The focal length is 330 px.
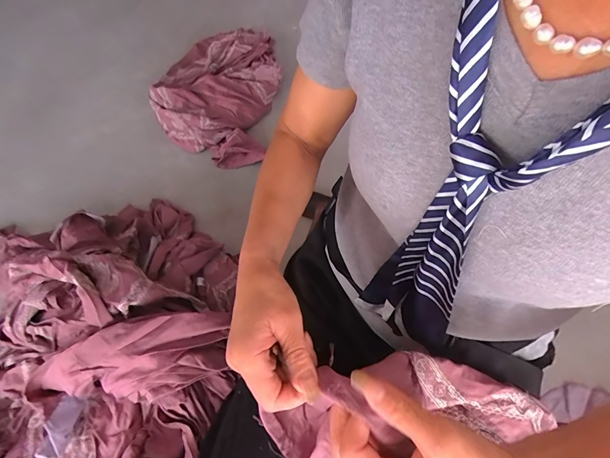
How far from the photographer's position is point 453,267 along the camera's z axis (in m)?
0.24

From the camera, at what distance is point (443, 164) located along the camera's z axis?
207 mm

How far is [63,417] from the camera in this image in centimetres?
54.9

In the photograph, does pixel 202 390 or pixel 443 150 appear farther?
pixel 202 390

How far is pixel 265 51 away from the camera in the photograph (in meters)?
1.12

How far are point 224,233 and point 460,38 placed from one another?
76.0 centimetres

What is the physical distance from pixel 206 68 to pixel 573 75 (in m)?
1.15

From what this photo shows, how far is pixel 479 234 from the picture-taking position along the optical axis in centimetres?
21.5

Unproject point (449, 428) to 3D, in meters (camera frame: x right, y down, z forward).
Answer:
(0.086, 0.119, 0.193)

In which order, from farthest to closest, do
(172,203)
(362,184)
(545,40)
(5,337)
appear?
(172,203) > (5,337) > (362,184) > (545,40)

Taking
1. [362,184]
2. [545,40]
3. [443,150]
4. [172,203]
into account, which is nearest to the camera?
[545,40]

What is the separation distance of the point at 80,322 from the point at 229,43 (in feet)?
3.19

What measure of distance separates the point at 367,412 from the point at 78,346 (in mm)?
474

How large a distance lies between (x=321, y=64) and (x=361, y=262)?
201 millimetres

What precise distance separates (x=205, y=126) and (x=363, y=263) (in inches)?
30.21

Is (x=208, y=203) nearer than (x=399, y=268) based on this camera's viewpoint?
No

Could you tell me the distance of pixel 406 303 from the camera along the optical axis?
31.8 cm

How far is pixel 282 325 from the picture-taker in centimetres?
23.9

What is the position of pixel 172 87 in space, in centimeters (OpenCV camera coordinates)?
(-39.0, -41.5, 95.6)

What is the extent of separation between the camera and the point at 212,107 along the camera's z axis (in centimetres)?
100.3

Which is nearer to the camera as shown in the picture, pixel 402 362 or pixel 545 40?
pixel 545 40

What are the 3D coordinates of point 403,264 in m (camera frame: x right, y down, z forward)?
(0.085, 0.031, 0.283)

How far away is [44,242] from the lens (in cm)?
78.2
